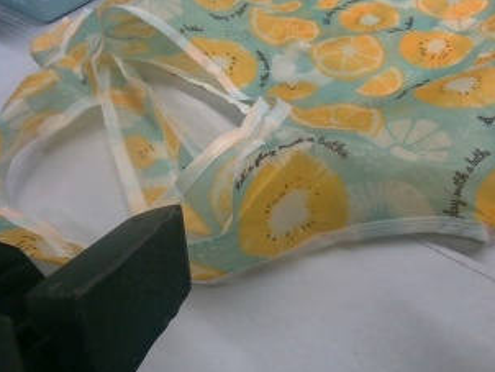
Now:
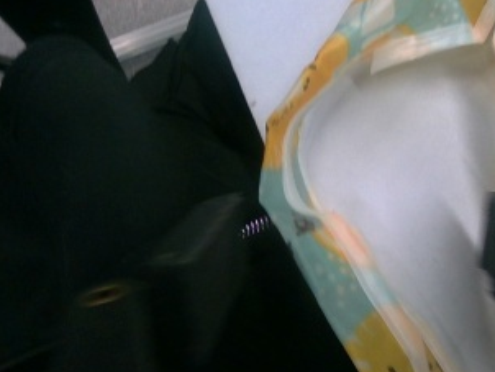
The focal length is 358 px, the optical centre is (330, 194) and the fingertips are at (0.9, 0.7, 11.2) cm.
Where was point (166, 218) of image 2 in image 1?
out of view
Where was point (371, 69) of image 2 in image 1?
[40, 139]
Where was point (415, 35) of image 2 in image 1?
[61, 113]
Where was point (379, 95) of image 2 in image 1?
[61, 153]
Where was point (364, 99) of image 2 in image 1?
[52, 158]
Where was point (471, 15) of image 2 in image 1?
[91, 91]
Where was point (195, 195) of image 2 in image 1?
out of view
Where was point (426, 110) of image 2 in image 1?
[90, 149]
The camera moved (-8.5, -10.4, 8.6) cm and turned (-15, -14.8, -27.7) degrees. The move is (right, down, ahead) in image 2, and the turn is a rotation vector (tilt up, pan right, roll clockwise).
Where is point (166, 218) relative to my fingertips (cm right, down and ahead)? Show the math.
Match in image 1: out of view, so can't triangulate
Estimated depth ≈ 15.2 cm
Right of the camera = (x − centre x) × depth / focal length = (166 − 330) × 15.2 / 358 = -7.0 cm
Down from the camera = (y − centre y) × depth / focal length = (218 − 194) × 15.2 / 358 = 1.0 cm
From the fingertips = (right, down, depth) − fingertips = (-7.0, 1.0, 15.2) − (0.9, 0.7, 11.2) = (-7.9, 0.3, 4.0) cm
Between the fingers? no
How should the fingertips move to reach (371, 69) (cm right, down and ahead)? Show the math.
Match in image 1: (40, 139)
Lens distortion: small
With the camera's turn undone = (40, 139) rotated by (15, 14.8, 27.7) degrees = (218, -52)
Parallax in x = 218 − 371 = -153 px
Pixels from centre = 218 − 330 = -112 px
Depth = (focal length × move right − pixels from centre × move ahead) / parallax = (358 × (-8.5) − (-112) × 8.6) / (-153) = (-3043 − (-963.2)) / (-153) = -2079.8 / (-153) = 13.6 cm
Right of the camera = (x − centre x) × depth / focal length = (371 − 330) × 13.6 / 358 = 1.6 cm
Down from the camera = (y − centre y) × depth / focal length = (69 − 194) × 13.6 / 358 = -4.7 cm
From the fingertips = (right, down, depth) − fingertips = (1.6, -4.7, 13.6) − (0.9, 0.7, 11.2) = (0.7, -5.4, 2.4) cm
Between the fingers? no
